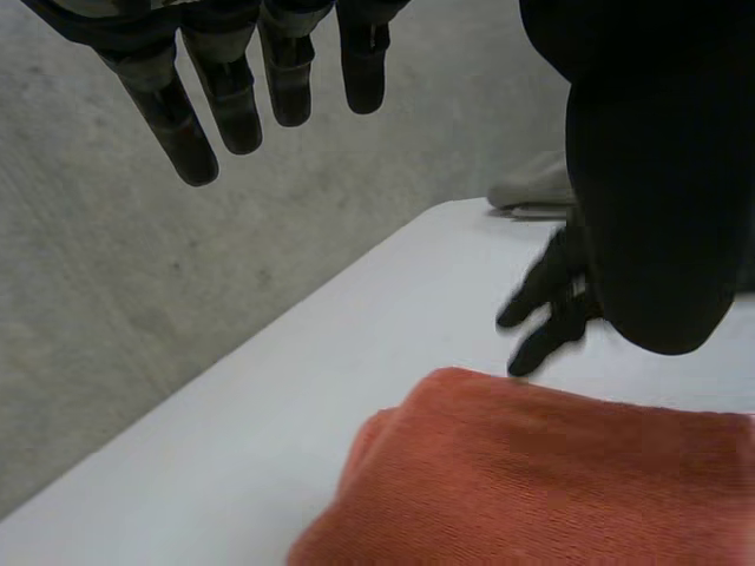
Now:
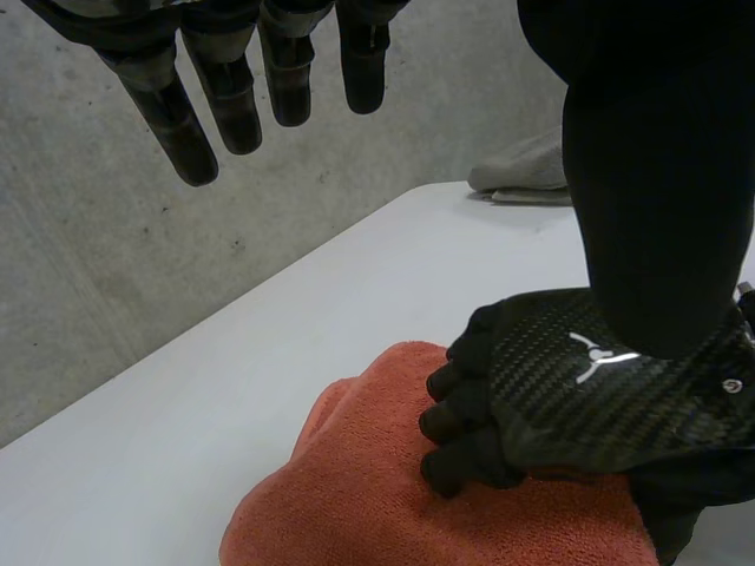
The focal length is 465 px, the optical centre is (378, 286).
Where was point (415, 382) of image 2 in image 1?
[453, 415]
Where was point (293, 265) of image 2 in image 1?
[318, 291]
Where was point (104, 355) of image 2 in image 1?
[141, 389]
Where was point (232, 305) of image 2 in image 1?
[261, 334]
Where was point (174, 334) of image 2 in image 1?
[206, 365]
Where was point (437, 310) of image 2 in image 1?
[464, 332]
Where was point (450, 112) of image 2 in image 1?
[464, 130]
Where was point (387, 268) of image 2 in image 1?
[412, 290]
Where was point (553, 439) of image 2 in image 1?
moved
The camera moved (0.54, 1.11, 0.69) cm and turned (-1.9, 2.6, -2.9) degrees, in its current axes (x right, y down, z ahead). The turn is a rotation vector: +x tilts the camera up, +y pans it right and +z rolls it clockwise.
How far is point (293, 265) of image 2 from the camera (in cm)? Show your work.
Same point in image 1: (318, 291)
Lens distortion: small
Corrected for the turn = (318, 291) rotated by (1.9, -2.6, 2.9) degrees = (297, 272)
Shift in y = 272 - 265 = 7 px, too small to triangulate
Depth by eye ~ 78.8 cm
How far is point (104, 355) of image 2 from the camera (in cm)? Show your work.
Same point in image 1: (141, 389)
Lens distortion: small
Corrected for the turn = (141, 389) rotated by (1.9, -2.6, 2.9) degrees = (111, 362)
Shift in x = 111 - 104 = 7 px, too small to triangulate
Depth by eye ~ 60.6 cm
